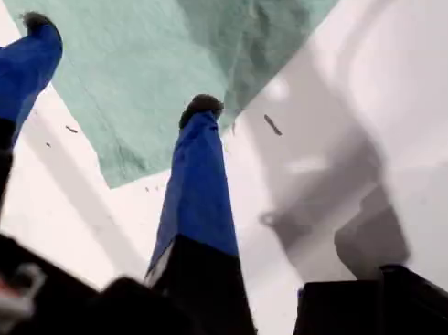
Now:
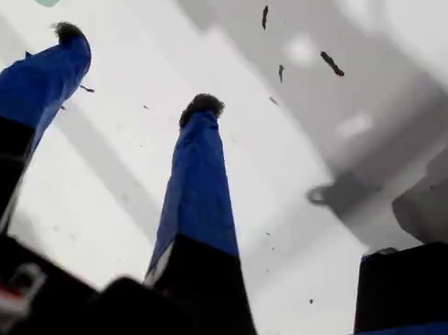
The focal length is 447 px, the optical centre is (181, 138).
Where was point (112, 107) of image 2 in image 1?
[89, 143]
